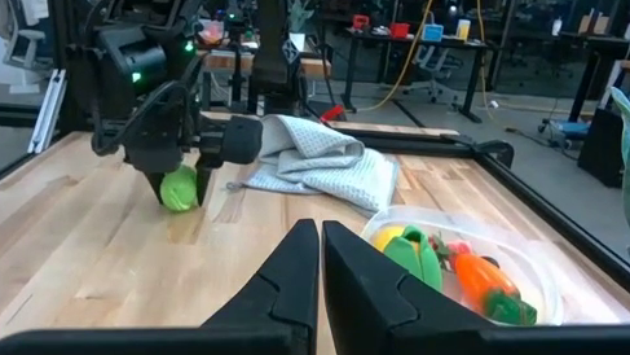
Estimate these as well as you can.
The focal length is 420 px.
[request] Can you tell if the carrot is closer to the camera than pixel [318, 126]? Write "N/A" for anything that's not in the picture.
[reply] yep
